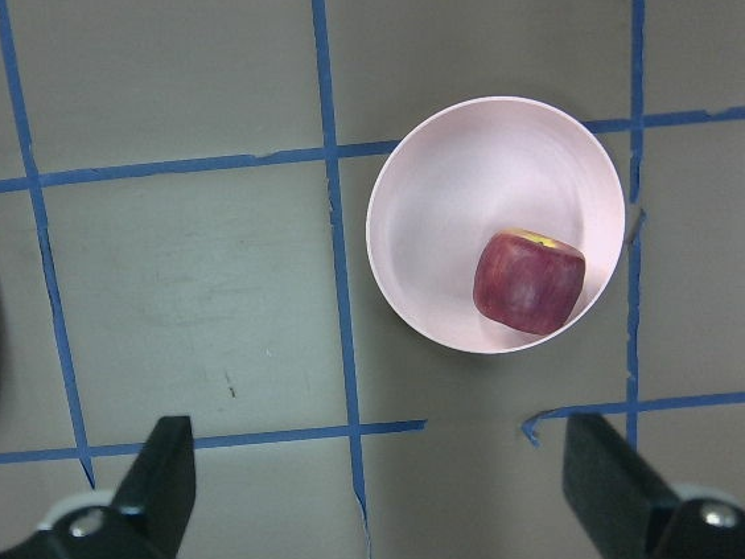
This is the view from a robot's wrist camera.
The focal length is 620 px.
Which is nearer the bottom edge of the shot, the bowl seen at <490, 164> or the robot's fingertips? The robot's fingertips.
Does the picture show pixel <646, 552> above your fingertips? No.
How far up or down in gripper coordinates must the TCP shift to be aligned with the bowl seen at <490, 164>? 6.0 centimeters up.
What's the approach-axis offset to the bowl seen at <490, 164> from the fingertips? 34.4 centimeters.
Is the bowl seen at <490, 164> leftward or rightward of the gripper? Right.
